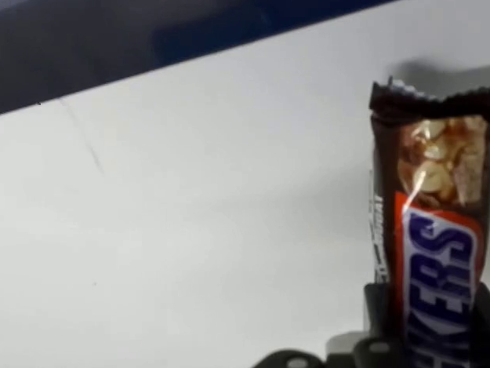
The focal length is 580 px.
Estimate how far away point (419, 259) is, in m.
0.148
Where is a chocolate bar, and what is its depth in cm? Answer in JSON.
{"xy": [437, 134], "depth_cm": 13.6}
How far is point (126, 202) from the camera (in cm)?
19.4
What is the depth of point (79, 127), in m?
0.165
